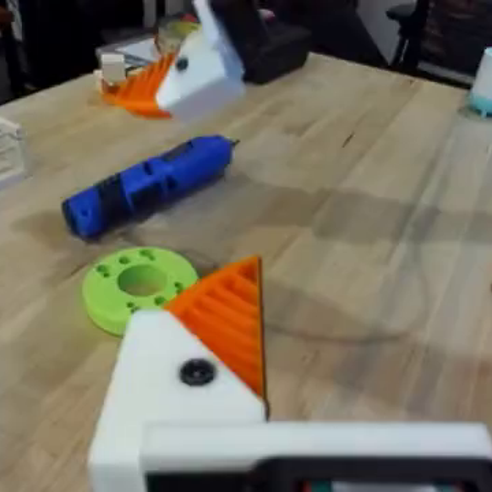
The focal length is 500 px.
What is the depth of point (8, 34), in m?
2.41
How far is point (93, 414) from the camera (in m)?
0.31
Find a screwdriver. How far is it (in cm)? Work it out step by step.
Pixel: (152, 181)
Edge pixels: (140, 161), (163, 208)
Size in pixels = √((163 - 140)² + (208 - 161)²) = 52 px
Actual size ≈ 5.2 cm
Depth = focal length · actual size / size in pixels = 500 · 5.2 / 52 = 50.0 cm
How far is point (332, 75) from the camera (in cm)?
88.6
